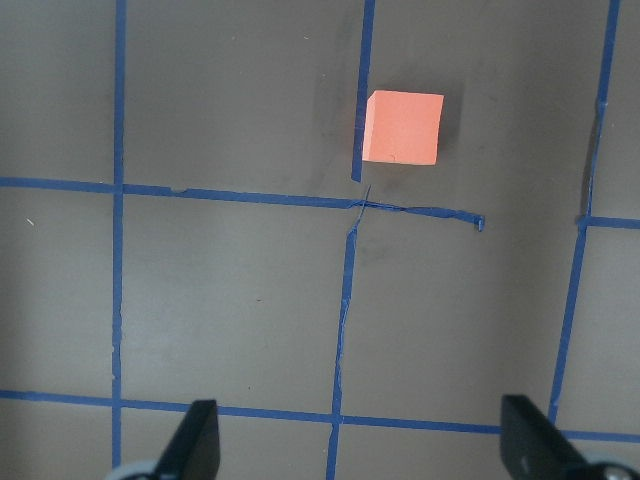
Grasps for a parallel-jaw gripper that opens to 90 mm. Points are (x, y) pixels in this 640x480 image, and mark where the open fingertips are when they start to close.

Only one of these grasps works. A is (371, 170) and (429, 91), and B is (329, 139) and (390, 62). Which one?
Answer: A

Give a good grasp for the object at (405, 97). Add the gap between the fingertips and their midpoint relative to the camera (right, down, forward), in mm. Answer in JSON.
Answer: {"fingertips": [[357, 128], [442, 134]], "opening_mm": 80, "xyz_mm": [74, -105, 440]}

